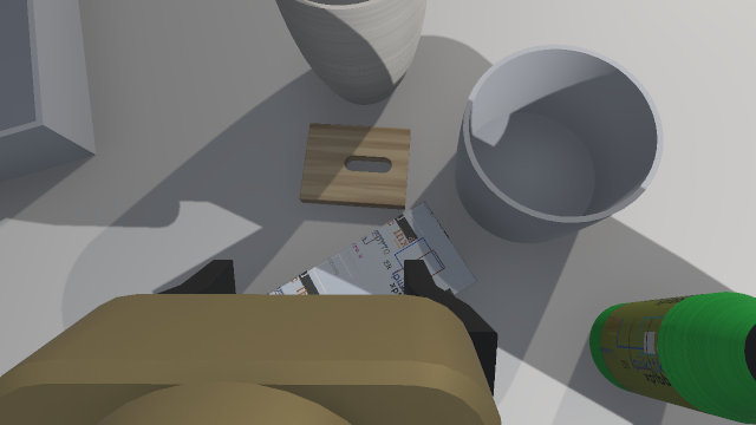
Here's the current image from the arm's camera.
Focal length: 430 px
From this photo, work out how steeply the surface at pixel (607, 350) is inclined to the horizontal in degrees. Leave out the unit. 90
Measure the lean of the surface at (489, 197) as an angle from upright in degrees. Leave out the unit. 0
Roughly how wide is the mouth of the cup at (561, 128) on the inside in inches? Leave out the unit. 4
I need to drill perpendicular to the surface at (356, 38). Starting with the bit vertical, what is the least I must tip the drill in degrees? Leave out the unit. 89
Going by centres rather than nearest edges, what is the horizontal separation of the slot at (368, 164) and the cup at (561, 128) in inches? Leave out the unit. 4
